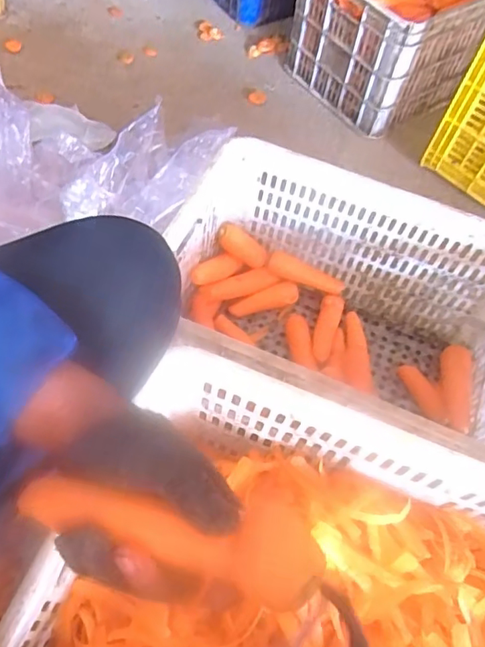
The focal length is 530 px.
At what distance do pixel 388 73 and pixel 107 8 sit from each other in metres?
0.818

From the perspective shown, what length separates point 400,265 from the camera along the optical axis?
2.928ft

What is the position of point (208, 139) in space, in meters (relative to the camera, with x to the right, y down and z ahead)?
(-0.055, -0.283, 0.831)

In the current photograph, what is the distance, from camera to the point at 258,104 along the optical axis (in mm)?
1350

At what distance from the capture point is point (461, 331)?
0.957 meters

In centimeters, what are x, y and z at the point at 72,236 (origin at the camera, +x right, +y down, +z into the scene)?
(-15.1, -7.6, 46.2)

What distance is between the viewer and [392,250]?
2.872 ft

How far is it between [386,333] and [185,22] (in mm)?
1032

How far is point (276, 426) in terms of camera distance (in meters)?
0.622

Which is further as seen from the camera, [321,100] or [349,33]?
[321,100]

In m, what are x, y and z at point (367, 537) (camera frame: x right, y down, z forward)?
(0.136, 0.237, 0.587)

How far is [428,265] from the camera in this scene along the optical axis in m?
0.870

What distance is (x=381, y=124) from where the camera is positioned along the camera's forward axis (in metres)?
1.272

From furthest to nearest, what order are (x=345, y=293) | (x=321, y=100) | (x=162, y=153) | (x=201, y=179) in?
(x=321, y=100) → (x=345, y=293) → (x=162, y=153) → (x=201, y=179)

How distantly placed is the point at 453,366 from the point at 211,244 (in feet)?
1.554

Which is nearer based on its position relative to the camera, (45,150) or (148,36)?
(45,150)

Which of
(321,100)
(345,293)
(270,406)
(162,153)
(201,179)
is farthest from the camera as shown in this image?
(321,100)

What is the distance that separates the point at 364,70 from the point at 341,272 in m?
0.527

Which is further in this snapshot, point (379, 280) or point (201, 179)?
point (379, 280)

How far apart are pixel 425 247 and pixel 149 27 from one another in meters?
1.044

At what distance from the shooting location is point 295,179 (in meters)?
0.843

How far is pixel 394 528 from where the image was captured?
1.932ft

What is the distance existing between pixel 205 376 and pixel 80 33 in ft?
4.146
